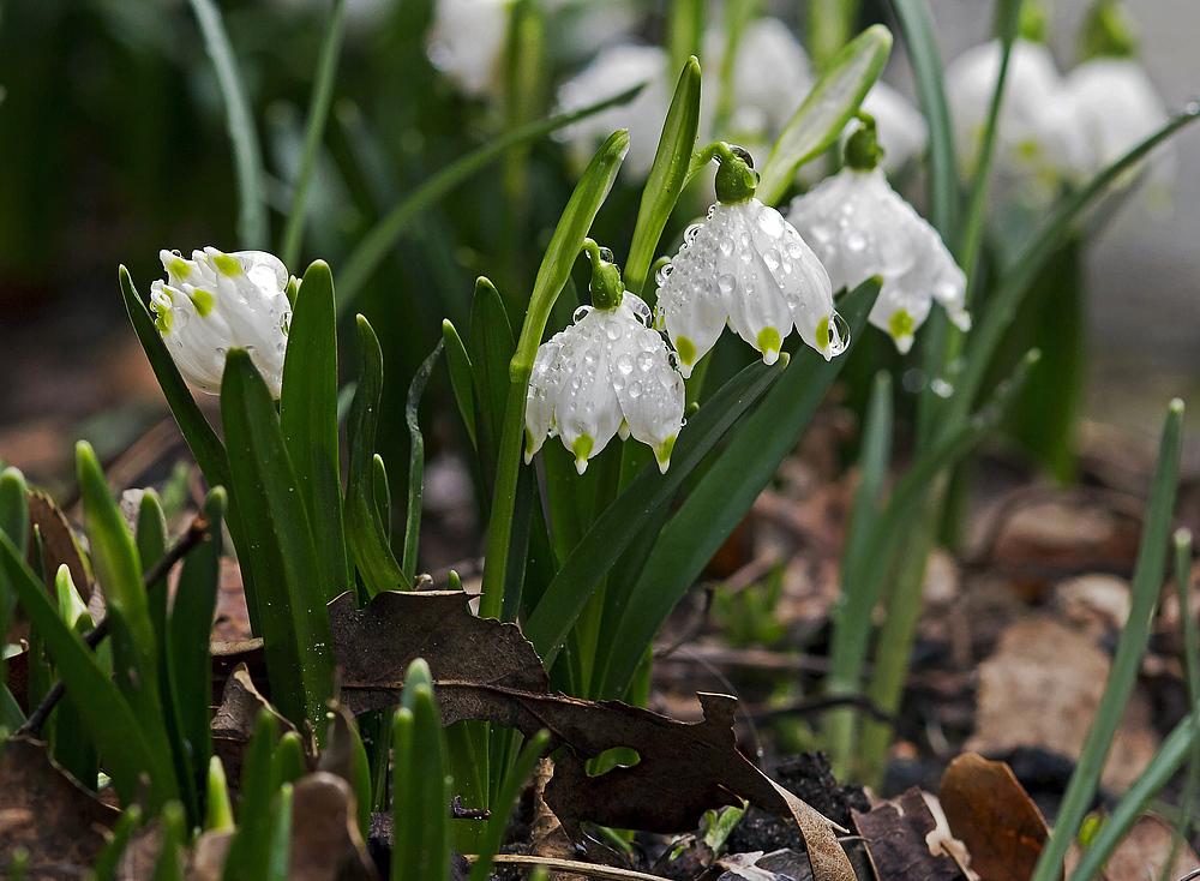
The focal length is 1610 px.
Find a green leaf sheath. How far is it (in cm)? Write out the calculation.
Location: (529, 351)
Edges: (479, 613), (612, 135)
Apparent span = sqrt((612 - 479)**2 + (613 - 135)**2) = 496 px
Actual span ~ 6.4 cm
Distance from the camera = focal length * actual span / apparent span = 1610 * 6.4 / 496 = 20.8 cm
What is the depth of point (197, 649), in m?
0.196
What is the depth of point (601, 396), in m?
0.201
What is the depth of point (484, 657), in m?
0.212
